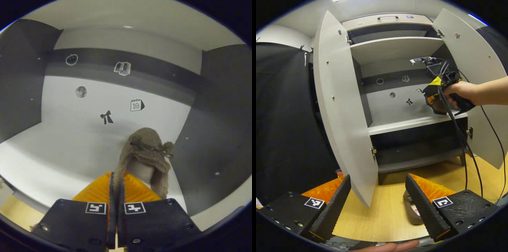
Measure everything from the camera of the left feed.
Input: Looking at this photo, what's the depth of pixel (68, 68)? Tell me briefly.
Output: From the viewpoint of this photo, pixel (68, 68) is 28.6 cm away.
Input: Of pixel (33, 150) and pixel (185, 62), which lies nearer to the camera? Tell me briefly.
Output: Of pixel (33, 150) and pixel (185, 62), the lower depth value goes to pixel (33, 150).
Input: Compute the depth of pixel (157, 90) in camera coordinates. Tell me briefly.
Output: The range from the camera to pixel (157, 90) is 30.9 cm.
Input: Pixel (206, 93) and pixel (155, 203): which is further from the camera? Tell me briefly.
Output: Between pixel (155, 203) and pixel (206, 93), the one that lies farther from the camera is pixel (206, 93).
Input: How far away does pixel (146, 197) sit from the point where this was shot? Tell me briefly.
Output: From where the picture was taken, pixel (146, 197) is about 8.3 cm away.
